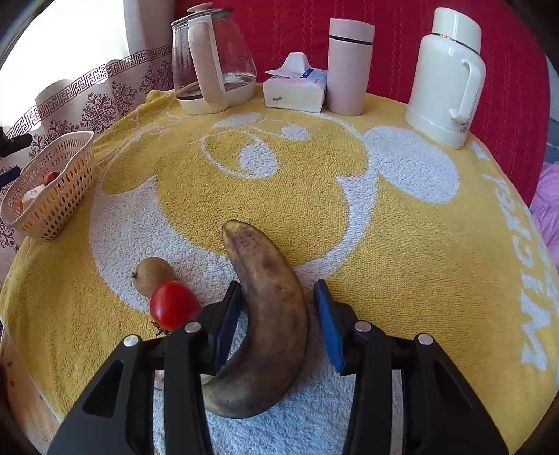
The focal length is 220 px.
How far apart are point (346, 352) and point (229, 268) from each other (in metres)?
0.090

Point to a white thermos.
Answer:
[445,77]

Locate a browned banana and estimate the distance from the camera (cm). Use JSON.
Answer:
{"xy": [269, 315], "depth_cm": 9.6}

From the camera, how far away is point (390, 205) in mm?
163

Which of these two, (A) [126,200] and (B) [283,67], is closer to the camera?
(A) [126,200]

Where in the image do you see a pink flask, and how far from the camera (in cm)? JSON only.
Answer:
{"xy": [349, 67], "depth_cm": 22.3}

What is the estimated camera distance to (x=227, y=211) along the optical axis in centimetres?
16.6

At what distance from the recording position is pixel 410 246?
13.9 centimetres

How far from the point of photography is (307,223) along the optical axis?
0.510 feet

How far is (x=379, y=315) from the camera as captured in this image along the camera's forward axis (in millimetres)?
111

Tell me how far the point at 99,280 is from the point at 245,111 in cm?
29.5

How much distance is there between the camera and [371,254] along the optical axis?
0.448 ft

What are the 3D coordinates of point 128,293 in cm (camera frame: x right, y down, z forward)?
(-10.6, 4.5, 12.1)

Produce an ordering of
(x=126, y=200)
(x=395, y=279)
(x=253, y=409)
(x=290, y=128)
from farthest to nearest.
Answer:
(x=290, y=128) > (x=126, y=200) > (x=395, y=279) > (x=253, y=409)

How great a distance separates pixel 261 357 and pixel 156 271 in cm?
8.0

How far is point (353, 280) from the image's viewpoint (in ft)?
0.415

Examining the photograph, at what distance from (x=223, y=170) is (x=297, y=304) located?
149 millimetres

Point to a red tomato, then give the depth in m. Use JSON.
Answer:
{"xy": [173, 305], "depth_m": 0.099}

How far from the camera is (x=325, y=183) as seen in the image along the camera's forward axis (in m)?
0.182

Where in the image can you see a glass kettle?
[213,67]

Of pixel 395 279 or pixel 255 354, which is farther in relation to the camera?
pixel 395 279

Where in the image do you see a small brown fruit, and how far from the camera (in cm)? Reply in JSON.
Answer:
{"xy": [154, 275], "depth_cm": 11.2}

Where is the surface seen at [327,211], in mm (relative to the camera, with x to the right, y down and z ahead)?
(38, -14, 161)
